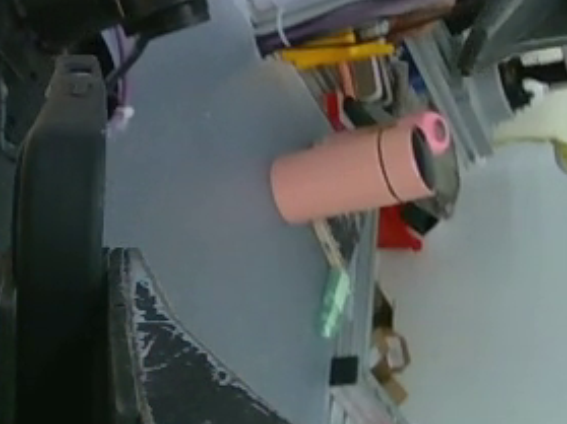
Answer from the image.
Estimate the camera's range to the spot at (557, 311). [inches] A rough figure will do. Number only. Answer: 110
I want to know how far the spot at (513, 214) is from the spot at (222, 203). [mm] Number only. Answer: 2449
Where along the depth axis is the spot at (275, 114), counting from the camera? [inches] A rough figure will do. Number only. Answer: 34
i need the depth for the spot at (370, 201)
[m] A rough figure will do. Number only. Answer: 0.80
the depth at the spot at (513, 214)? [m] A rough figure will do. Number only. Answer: 3.05
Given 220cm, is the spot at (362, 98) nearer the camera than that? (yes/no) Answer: Yes.
